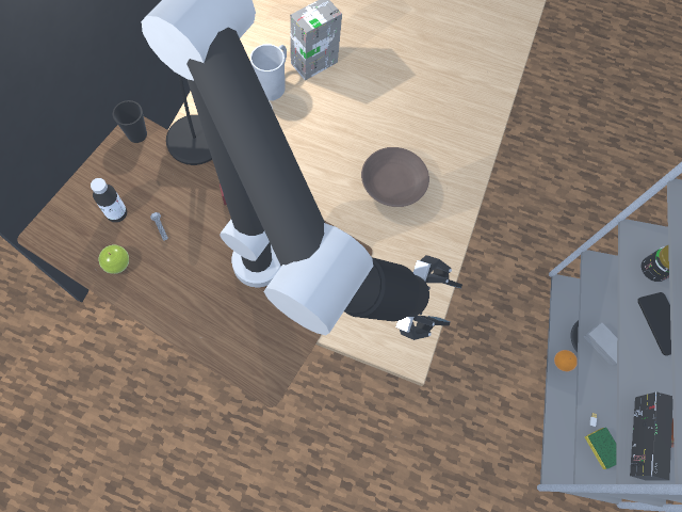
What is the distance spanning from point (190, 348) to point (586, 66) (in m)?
2.018

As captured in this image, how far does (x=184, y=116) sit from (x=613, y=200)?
1.593 meters

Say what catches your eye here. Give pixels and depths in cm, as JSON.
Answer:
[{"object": "bowl", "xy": [394, 176], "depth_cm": 135.4}, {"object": "cup", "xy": [129, 115], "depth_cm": 131.6}, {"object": "mug", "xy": [270, 61], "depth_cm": 139.0}, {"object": "bottle", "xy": [108, 201], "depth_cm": 117.8}]

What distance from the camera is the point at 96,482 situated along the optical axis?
169.3cm

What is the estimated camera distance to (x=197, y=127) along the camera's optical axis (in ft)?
4.419

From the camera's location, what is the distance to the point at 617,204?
2.169 metres

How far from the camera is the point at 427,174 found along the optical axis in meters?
1.334

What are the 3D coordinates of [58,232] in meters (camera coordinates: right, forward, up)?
(-0.623, 1.246, 0.053)

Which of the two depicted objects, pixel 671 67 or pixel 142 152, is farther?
pixel 671 67

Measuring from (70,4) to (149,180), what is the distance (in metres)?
0.450

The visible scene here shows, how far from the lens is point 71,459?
5.613ft

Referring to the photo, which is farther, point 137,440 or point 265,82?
point 137,440

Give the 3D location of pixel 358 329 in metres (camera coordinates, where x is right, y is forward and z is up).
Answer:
(0.036, 1.219, -0.153)

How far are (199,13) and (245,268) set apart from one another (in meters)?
0.696

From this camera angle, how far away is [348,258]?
59.7cm

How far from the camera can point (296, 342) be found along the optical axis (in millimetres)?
1195

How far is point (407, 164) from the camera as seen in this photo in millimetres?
1362

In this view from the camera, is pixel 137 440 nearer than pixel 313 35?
No
